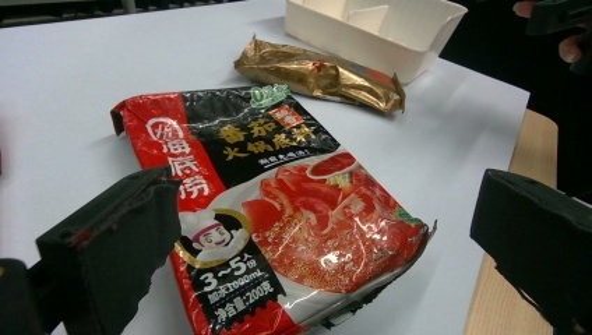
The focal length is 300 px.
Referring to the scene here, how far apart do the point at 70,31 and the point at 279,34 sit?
0.27m

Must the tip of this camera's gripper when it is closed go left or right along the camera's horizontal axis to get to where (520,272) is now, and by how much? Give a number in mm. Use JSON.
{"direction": "right", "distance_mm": 46}

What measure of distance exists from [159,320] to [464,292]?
175 mm

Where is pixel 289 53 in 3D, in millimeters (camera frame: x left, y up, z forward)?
(7, 129, 343)

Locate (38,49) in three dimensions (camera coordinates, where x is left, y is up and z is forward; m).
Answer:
(0.262, 0.120, 0.306)

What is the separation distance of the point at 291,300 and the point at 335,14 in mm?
491

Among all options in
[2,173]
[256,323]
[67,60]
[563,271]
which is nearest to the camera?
[563,271]

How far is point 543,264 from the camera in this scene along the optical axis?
2.67 inches

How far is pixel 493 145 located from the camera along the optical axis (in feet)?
1.09

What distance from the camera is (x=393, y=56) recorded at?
38.3cm

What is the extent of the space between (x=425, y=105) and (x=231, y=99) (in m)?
0.25

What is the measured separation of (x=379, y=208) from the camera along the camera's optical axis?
171 millimetres

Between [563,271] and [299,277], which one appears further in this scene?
[299,277]

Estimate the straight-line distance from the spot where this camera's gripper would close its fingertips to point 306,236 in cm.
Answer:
4.6

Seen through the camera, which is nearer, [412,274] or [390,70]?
[412,274]

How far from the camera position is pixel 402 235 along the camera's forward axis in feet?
0.53

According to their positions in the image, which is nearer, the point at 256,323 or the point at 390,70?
the point at 256,323

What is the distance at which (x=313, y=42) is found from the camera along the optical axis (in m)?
0.45

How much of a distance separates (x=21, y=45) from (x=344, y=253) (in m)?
0.38

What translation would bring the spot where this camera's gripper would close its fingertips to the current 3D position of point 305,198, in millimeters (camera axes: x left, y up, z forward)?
(5, -10, 59)

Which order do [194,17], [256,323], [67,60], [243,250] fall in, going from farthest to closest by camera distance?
[194,17] → [67,60] → [243,250] → [256,323]

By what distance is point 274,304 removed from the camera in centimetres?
12.4

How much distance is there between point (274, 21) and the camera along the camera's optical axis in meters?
0.51

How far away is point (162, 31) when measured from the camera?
39.7cm

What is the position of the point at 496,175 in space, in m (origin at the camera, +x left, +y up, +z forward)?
(-0.055, -0.002, 0.082)

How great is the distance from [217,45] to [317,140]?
0.790 ft

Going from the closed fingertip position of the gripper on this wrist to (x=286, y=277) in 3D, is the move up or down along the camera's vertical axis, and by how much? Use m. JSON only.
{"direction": "down", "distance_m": 0.041}
